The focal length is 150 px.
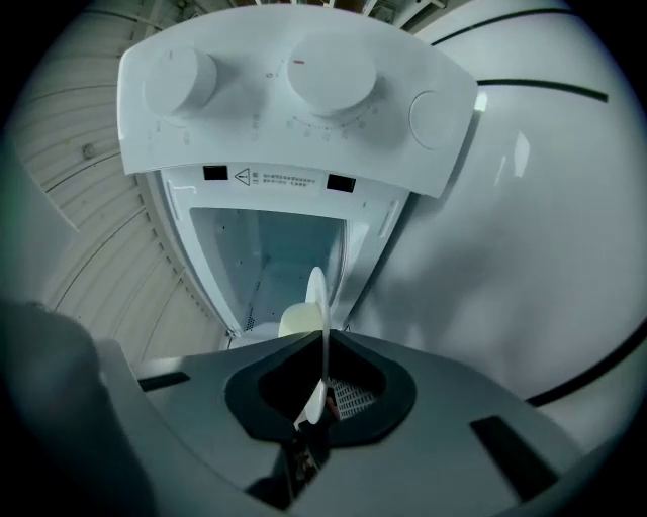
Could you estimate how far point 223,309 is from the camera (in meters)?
0.215

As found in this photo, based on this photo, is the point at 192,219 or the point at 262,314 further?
the point at 262,314

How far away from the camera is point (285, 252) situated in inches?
17.96

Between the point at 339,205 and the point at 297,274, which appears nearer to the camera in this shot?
the point at 339,205

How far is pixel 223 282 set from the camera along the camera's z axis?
0.208 meters

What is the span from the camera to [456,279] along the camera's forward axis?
0.088 m

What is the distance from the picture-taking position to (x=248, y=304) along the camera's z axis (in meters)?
0.327

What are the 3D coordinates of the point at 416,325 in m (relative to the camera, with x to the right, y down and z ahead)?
(0.085, 0.065, 0.126)

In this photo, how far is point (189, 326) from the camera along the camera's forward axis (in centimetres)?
214.6

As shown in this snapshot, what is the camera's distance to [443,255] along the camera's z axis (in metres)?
0.101

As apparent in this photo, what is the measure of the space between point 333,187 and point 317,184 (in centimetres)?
1.1

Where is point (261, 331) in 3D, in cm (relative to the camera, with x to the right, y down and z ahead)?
(-13.9, 15.9, 29.4)

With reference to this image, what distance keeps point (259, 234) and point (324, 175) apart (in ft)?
1.143

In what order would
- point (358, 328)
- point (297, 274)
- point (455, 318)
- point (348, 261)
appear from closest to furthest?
1. point (455, 318)
2. point (348, 261)
3. point (358, 328)
4. point (297, 274)

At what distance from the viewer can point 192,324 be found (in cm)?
224.8

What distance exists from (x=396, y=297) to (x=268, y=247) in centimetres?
38.0

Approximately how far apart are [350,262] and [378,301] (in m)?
0.072
